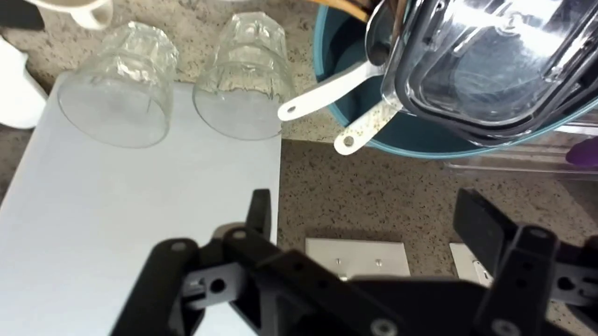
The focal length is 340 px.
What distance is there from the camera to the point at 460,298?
3.51 inches

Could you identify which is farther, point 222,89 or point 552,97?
point 222,89

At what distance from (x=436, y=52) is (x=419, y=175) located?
247mm

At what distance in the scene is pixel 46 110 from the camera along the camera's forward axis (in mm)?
353

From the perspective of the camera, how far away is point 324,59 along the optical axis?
0.258 meters

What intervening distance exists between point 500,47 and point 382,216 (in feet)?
0.763

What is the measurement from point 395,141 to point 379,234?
12.9cm

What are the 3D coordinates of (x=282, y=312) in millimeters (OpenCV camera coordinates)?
(-5, 41, 98)

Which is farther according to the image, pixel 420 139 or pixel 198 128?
pixel 198 128

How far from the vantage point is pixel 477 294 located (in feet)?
0.295

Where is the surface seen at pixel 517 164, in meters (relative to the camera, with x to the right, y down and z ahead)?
(0.327, -0.006, 0.518)

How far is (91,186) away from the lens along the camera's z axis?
325 millimetres

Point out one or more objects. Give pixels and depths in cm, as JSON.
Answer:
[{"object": "blue tub", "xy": [387, 144], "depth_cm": 32.9}, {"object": "white board", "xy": [140, 210], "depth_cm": 32.4}, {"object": "plate", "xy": [374, 252], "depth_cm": 38.6}]

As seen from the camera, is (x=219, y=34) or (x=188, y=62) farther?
(x=188, y=62)

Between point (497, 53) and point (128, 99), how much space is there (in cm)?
33.0

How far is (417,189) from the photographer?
18.01 inches

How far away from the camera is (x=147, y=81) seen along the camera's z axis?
34.6 cm

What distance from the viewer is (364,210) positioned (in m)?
0.424
